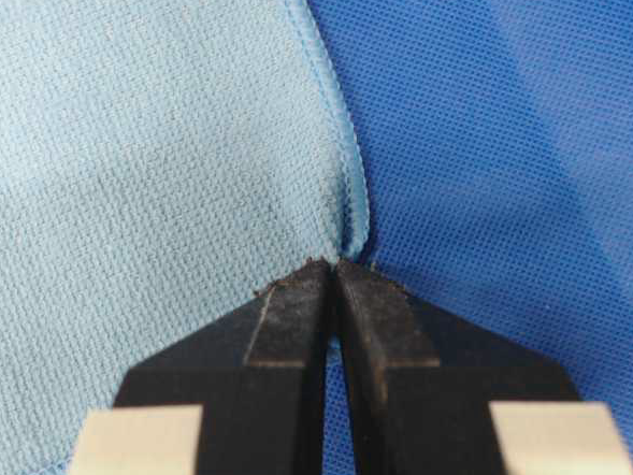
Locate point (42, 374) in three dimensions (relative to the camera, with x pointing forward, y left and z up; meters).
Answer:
(0.155, 0.061, -0.031)

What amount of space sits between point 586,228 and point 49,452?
0.130m

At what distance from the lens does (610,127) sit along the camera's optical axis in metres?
0.161

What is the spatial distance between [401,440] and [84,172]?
0.109 m

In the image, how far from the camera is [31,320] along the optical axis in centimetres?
15.6

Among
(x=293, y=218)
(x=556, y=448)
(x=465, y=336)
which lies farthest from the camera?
(x=293, y=218)

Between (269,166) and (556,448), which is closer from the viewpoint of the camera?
(556,448)

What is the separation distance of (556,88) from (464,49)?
2.3cm

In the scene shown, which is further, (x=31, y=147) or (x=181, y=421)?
(x=31, y=147)

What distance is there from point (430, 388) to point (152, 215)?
3.75 inches

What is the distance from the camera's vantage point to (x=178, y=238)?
15.8cm

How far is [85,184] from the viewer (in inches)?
6.26

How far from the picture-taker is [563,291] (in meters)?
0.158

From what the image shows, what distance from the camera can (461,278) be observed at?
15.8 centimetres

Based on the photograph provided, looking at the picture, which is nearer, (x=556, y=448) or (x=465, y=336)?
(x=556, y=448)

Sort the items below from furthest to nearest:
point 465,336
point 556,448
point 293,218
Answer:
point 293,218
point 465,336
point 556,448

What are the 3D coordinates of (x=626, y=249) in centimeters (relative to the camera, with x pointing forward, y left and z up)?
(15.8, -7.0, -0.3)

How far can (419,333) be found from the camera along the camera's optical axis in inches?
4.00

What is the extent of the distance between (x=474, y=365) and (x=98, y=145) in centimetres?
10.7

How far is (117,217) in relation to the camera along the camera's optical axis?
0.158 metres

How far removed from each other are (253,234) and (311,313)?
47mm

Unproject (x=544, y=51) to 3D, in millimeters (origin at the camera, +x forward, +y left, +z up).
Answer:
(162, -52, 43)

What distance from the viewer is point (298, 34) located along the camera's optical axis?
162mm
